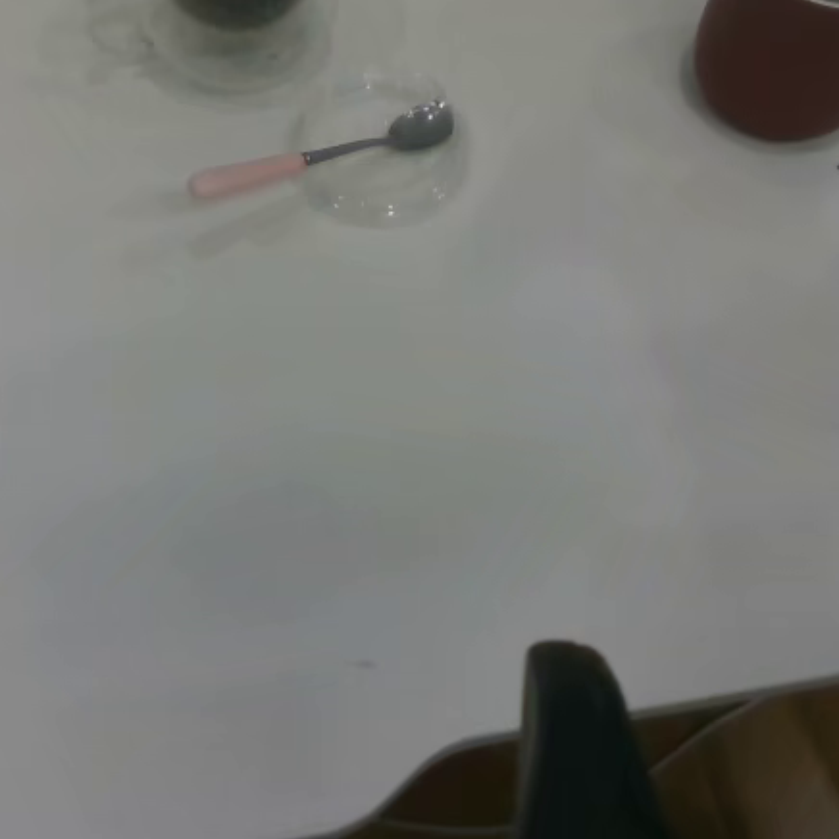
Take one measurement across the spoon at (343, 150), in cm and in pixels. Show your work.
True size ≈ 13.1 cm
Edge pixels: (194, 196), (452, 118)
Size in pixels = √((452 - 194)² + (196 - 118)²) = 270 px
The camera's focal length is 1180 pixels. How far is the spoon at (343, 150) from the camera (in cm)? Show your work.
Depth = focal length · true size / size in pixels = 1180 · 13.1 / 270 = 57.3 cm
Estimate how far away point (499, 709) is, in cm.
46.1
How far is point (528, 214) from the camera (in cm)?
55.8
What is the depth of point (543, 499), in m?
0.498
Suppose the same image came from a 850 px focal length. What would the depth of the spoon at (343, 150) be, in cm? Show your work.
Depth = focal length · true size / size in pixels = 850 · 13.1 / 270 = 41.2 cm
